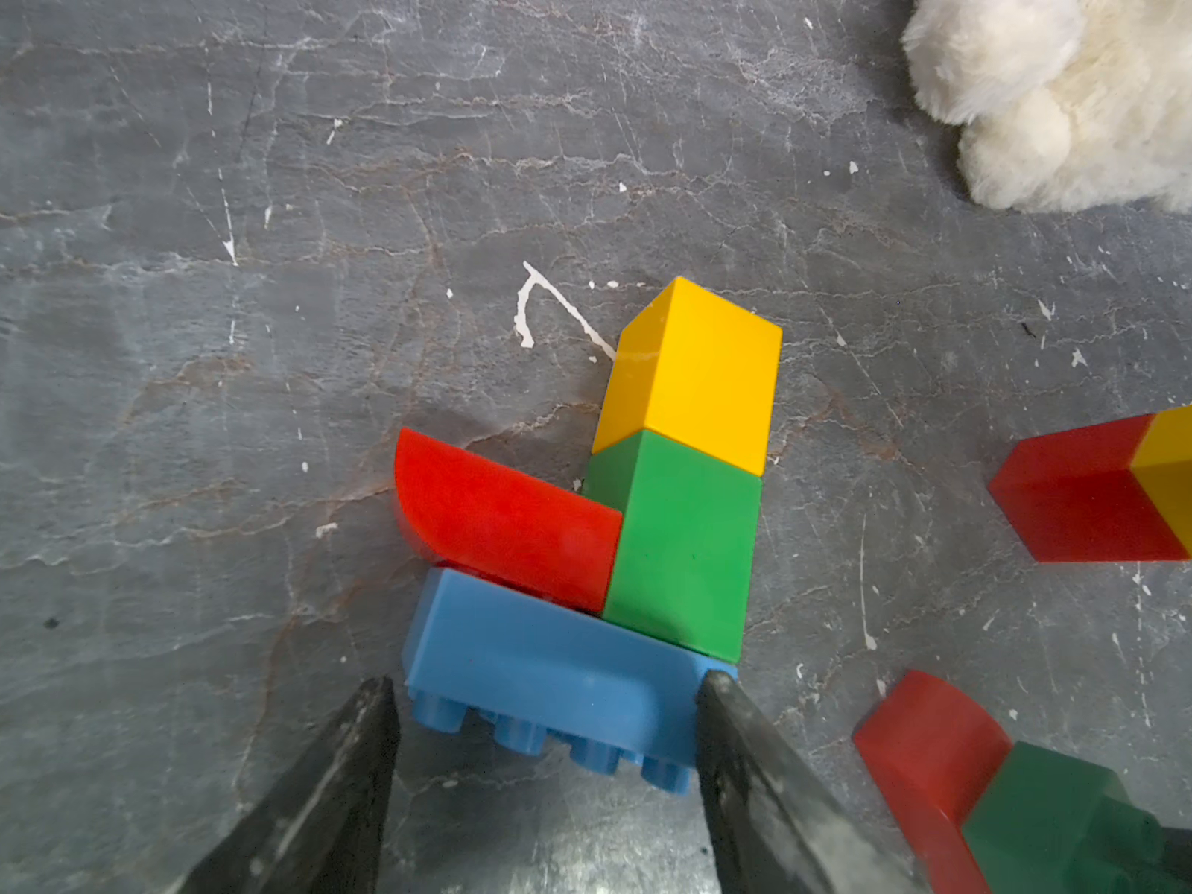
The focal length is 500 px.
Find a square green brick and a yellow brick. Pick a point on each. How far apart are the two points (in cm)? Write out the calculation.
Square green brick: at (688, 501), depth ~ 10.9 cm
Yellow brick: at (697, 355), depth ~ 11.8 cm
Gap across the image ~ 3.1 cm
Depth gap = 11.8 - 10.9 = 0.9 cm
Distance = sqrt(gap across the image**2 + depth gap**2) = sqrt(3.1**2 + 0.9**2) = 3.2 cm
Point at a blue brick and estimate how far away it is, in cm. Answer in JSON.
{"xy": [553, 672], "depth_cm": 9.2}
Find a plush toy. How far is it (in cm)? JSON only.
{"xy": [1105, 97], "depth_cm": 19.2}
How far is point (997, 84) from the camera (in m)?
0.184
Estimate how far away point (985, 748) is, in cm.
13.4
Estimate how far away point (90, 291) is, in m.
0.112
